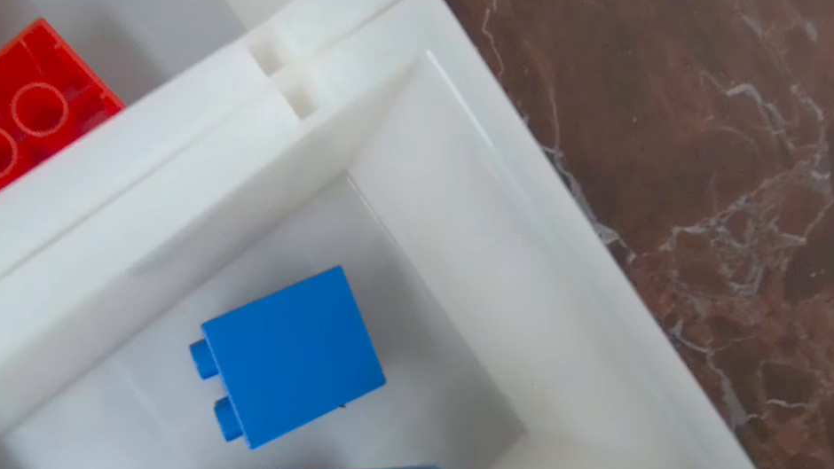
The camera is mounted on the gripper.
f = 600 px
Which side border of the image, right or left, has more space between it and the blue lego at pixel (291, 350)? -> right
In which direction, right or left, would the blue lego at pixel (291, 350) travel across the frame if it were brought toward the middle? -> right
